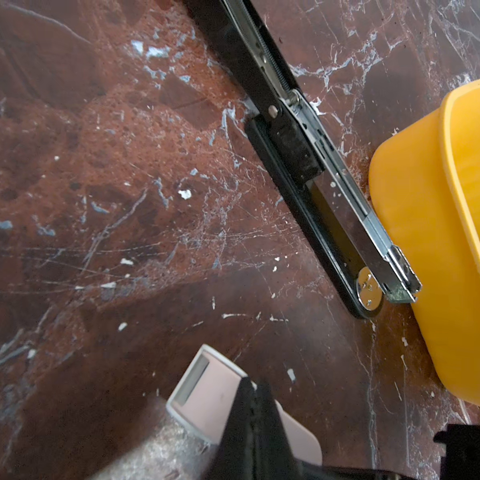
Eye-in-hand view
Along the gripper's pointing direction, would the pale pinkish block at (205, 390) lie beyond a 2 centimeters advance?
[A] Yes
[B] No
B

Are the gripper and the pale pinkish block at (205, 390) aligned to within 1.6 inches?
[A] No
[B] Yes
B

